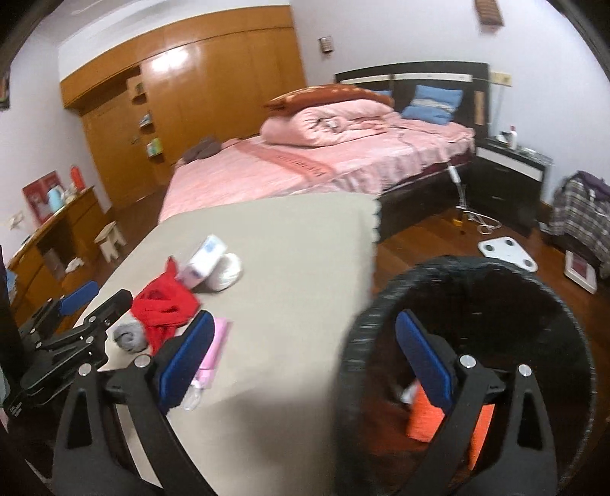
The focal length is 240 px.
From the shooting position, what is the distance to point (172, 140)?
99.77 inches

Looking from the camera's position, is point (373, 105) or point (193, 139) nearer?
point (373, 105)

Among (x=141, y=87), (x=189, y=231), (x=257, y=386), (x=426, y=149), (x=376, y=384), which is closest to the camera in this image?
(x=376, y=384)

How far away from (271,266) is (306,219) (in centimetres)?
13.4

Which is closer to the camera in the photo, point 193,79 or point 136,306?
point 136,306

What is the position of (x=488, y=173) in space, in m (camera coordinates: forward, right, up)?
(1.025, 1.099, 0.458)

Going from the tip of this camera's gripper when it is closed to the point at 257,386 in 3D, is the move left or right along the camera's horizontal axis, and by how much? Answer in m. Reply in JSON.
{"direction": "left", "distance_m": 0.050}

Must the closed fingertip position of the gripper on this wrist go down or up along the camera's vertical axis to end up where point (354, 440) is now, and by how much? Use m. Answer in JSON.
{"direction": "down", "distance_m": 0.100}

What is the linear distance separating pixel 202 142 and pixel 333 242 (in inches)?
76.16

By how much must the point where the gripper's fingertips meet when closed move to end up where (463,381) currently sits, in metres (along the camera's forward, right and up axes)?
(-0.074, 0.051, -0.007)

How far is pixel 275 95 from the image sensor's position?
9.338 ft

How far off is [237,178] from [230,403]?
0.934m

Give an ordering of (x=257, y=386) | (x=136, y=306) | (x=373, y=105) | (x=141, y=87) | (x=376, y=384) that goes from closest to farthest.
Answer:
(x=376, y=384), (x=257, y=386), (x=136, y=306), (x=373, y=105), (x=141, y=87)

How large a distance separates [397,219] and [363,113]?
0.648 meters

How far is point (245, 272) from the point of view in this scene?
357 mm

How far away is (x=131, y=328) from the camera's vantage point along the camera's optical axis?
24.2 centimetres

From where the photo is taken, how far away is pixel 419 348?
8.2cm

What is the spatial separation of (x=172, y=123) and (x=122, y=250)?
1.833 m

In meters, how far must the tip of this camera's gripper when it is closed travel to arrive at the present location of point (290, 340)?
0.136

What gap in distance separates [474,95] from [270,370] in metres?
1.892

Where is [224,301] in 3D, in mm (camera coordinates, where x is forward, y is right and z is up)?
(312, -115, -73)

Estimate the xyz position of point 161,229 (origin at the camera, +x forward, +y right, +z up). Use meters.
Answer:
(0.552, -0.394, 0.055)

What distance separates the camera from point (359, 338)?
0.637ft

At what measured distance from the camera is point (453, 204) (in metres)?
1.262

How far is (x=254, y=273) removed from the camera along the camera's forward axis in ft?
1.152

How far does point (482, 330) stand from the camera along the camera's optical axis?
0.834 feet

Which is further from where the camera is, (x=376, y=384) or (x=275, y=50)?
(x=275, y=50)
